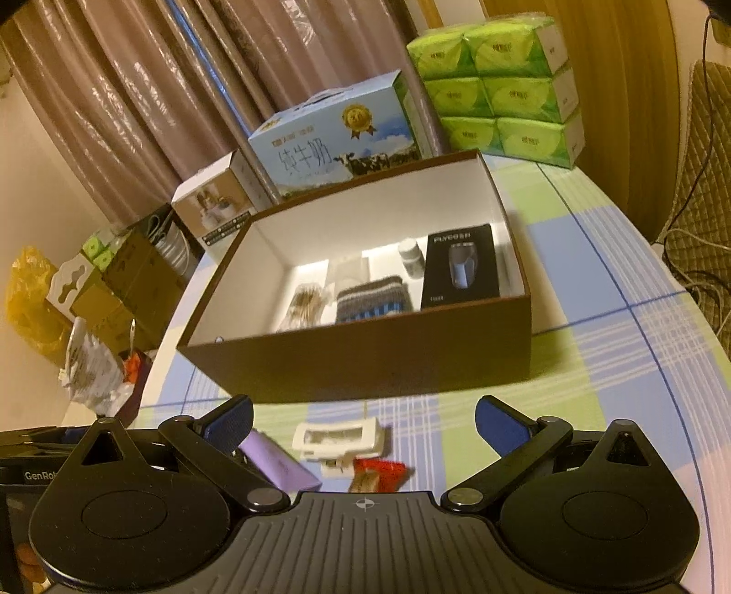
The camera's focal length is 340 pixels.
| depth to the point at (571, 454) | 7.5 cm |
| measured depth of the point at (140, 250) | 115.3 cm |
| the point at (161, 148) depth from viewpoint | 122.2 cm |
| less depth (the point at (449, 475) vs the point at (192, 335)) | the point at (449, 475) |
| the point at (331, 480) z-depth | 29.8 cm |
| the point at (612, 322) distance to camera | 28.0 cm |
